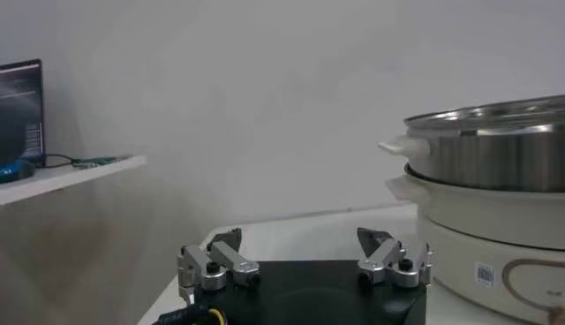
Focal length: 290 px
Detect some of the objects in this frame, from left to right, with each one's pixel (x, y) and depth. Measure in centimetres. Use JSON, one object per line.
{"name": "black laptop", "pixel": [21, 86], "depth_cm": 68.3}
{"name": "white wall shelf", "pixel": [43, 181], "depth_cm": 39.1}
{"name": "white electric cooker", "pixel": [486, 183], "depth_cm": 29.2}
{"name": "stainless steel steamer pot", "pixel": [519, 146], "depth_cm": 26.5}

